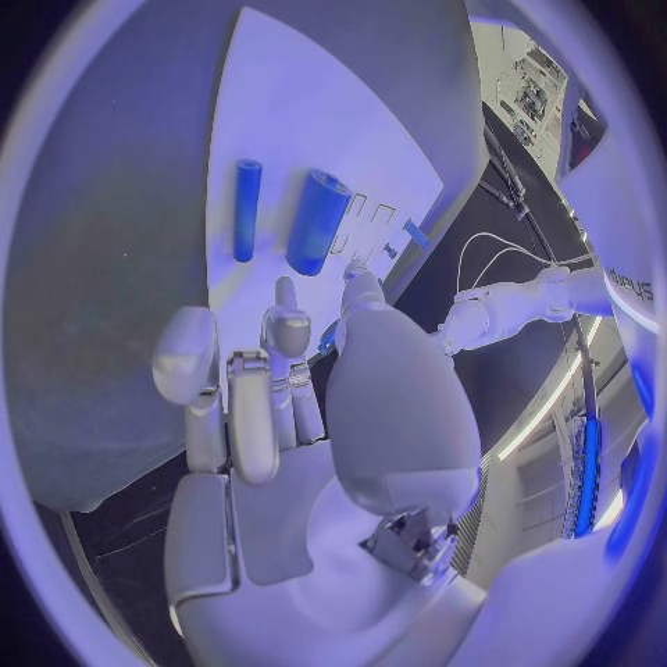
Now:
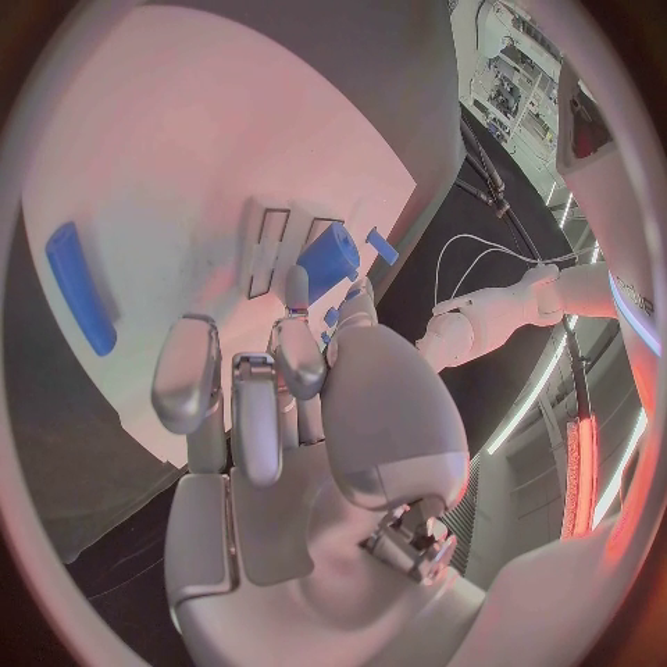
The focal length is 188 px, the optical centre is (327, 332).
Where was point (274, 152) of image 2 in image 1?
[361, 155]
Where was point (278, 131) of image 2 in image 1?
[366, 142]
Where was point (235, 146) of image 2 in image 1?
[344, 147]
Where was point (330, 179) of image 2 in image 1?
[387, 176]
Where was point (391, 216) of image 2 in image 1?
[422, 208]
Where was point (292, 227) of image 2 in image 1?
[365, 205]
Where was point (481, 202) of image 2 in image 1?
[503, 204]
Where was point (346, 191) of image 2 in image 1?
[395, 185]
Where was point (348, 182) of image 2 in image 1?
[397, 179]
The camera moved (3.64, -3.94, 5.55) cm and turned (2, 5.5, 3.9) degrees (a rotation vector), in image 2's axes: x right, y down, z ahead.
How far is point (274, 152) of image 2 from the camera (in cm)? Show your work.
Match in image 1: (361, 155)
Lens distortion: too large to triangulate
Estimated depth ≈ 8.0 cm
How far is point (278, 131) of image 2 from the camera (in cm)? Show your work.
Match in image 1: (366, 142)
Lens distortion: too large to triangulate
Estimated depth ≈ 7.3 cm
